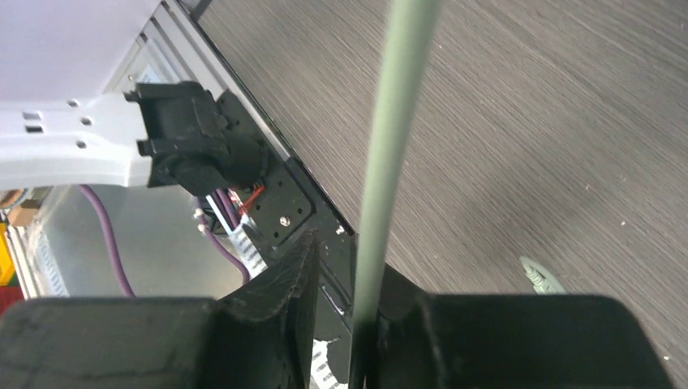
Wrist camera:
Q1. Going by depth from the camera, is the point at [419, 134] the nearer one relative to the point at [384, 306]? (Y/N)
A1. N

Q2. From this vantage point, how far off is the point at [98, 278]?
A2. From the lens, the point at [98, 278] is about 0.54 m away.

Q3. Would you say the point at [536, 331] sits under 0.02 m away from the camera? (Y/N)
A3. N

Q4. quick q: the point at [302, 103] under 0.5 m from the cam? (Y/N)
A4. Y

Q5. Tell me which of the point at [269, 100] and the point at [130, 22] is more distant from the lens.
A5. Of the pair the point at [269, 100] and the point at [130, 22], the one farther out is the point at [130, 22].

